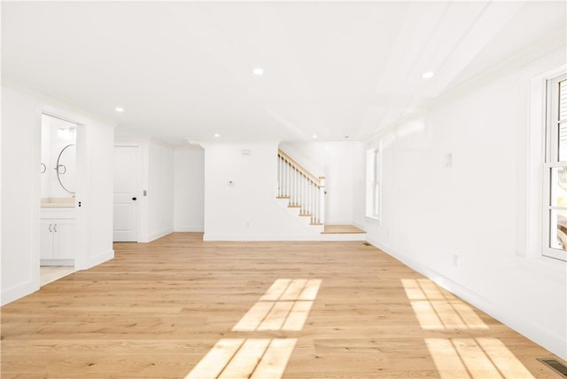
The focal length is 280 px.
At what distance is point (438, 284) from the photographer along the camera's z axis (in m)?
3.62

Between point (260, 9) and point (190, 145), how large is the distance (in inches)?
249

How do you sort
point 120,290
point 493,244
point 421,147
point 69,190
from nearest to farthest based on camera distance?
point 493,244 < point 120,290 < point 421,147 < point 69,190

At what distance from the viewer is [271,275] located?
159 inches

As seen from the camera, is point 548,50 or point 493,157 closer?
point 548,50

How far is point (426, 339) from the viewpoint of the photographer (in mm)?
2324

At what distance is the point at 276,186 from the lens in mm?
6789

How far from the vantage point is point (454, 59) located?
247 cm

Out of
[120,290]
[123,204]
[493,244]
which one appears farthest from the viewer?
[123,204]

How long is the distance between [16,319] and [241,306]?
214cm

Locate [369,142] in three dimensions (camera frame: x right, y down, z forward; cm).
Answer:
(205, -112, 658)

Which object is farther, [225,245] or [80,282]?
[225,245]

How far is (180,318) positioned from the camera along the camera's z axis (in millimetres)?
2705

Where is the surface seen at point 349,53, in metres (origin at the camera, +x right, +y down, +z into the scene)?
(0.57, -1.17, 2.39)

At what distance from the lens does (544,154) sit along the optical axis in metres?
2.33

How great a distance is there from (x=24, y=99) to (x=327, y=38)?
11.6 feet

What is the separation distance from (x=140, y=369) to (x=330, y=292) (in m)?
2.13

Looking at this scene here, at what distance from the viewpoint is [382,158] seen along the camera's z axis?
226 inches

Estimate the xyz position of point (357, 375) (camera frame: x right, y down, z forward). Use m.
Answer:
(0.50, 1.26, 1.88)

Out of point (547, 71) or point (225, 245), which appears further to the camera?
point (225, 245)

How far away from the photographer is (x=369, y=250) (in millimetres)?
5633

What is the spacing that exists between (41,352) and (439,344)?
124 inches

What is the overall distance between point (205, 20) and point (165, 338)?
2.51 m
